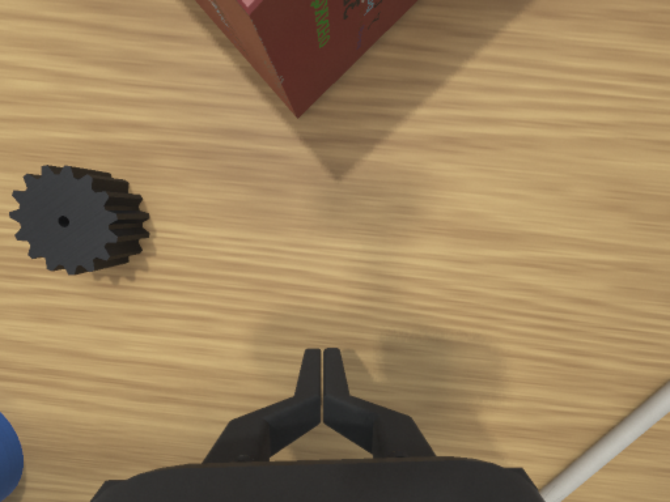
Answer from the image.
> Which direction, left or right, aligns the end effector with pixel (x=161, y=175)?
Left.
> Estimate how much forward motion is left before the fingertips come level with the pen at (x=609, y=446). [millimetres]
5 millimetres.
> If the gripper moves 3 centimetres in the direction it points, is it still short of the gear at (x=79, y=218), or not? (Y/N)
N.
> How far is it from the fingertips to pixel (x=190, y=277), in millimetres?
86 millimetres.
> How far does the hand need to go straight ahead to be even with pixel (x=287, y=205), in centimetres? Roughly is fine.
3 centimetres.
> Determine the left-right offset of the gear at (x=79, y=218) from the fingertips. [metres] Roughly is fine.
Left by 0.11 metres.
